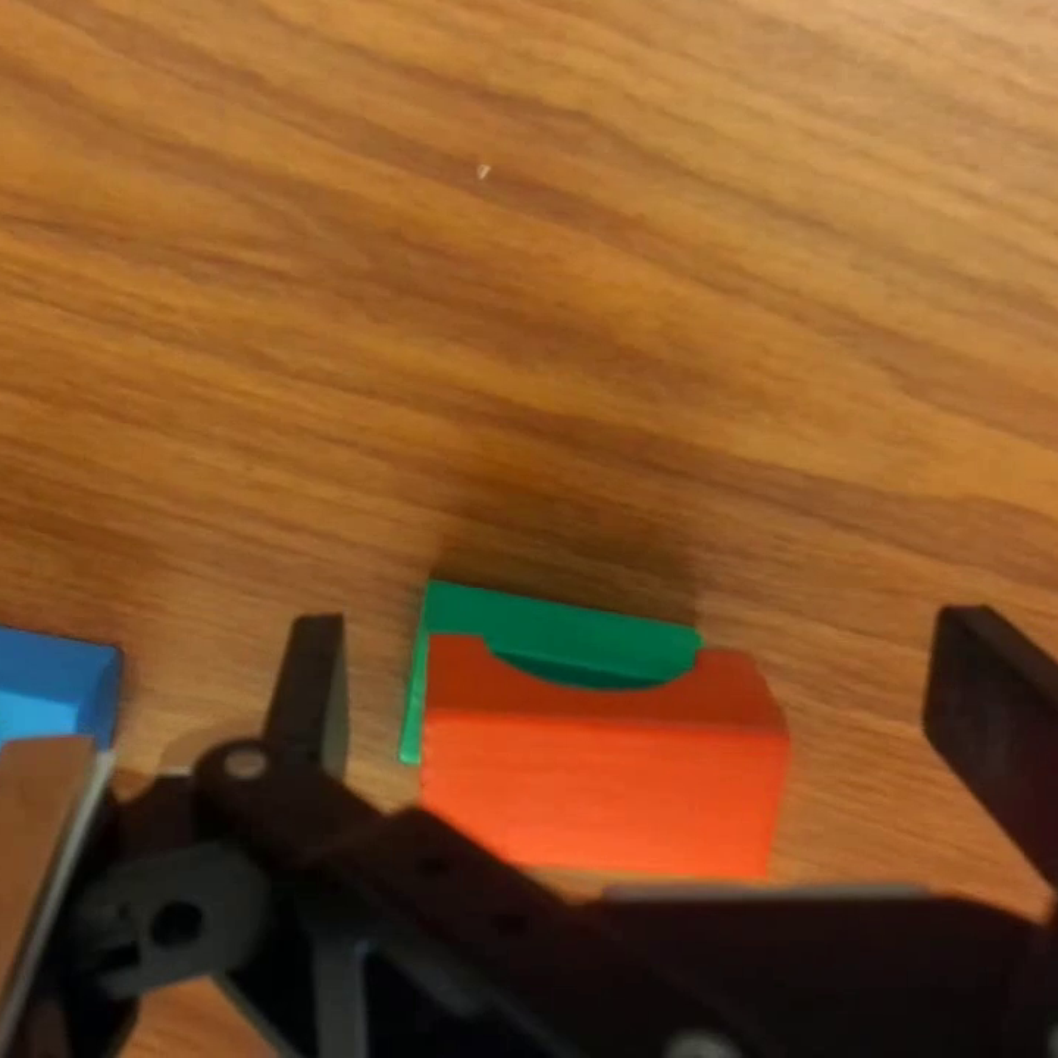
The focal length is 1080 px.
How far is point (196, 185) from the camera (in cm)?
20.8
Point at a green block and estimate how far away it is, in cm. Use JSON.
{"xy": [581, 648], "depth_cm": 21.4}
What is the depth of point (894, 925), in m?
0.093
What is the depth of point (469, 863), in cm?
9.1
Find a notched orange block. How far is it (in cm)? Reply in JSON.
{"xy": [594, 781], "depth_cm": 18.7}
